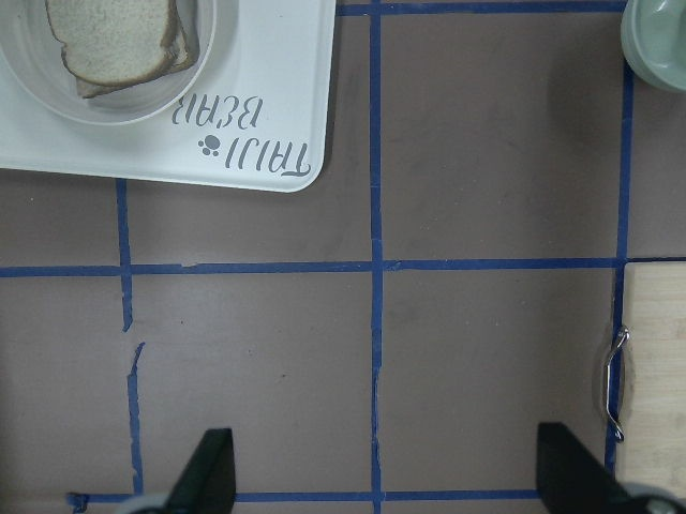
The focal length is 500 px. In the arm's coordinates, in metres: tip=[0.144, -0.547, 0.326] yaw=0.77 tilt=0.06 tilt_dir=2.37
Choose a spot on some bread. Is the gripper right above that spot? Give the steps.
Bread: pixel (118, 42)
Where the gripper would land: (359, 299)
Gap right in the image ~ -0.202 m
Gap up in the image ~ 0.234 m
Image right, in the arm's axes = (cos(yaw), sin(yaw)) = (cos(0.77), sin(0.77)) = (0.718, 0.696)
Image up, in the arm's axes = (-sin(yaw), cos(yaw)) = (-0.696, 0.718)
Move = gap right * image right + gap up * image up = -0.202 * (0.718, 0.696) + 0.234 * (-0.696, 0.718) = (-0.308, 0.027) m
Goal = tip + move = (0.144, -0.547) + (-0.308, 0.027) = (-0.164, -0.520) m
Distance to move = sqrt((-0.308)**2 + 0.027**2) = 0.309 m
Lined up (within 0.02 m)? 0.309 >= 0.02, so no
